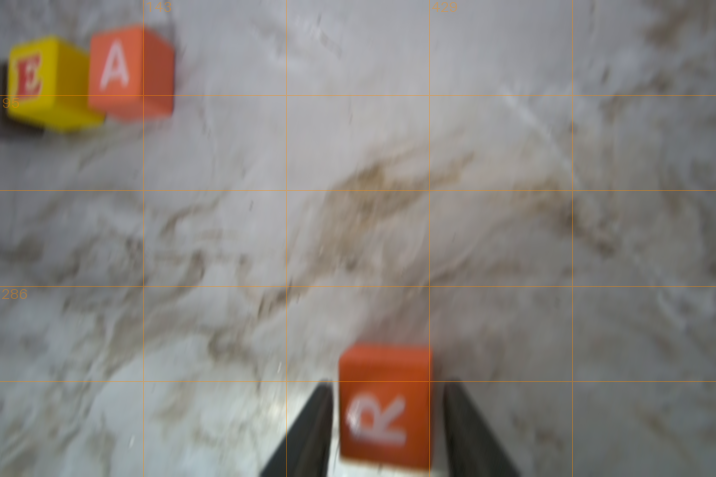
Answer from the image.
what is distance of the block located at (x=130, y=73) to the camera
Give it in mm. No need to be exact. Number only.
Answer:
120
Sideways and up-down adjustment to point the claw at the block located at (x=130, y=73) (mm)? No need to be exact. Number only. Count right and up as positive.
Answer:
(-108, 90)
